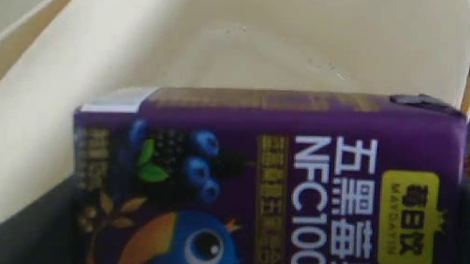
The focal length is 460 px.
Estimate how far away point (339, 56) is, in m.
0.352
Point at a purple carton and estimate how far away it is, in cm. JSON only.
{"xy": [227, 202], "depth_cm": 7.9}
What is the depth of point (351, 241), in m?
0.080
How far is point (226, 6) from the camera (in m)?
0.351
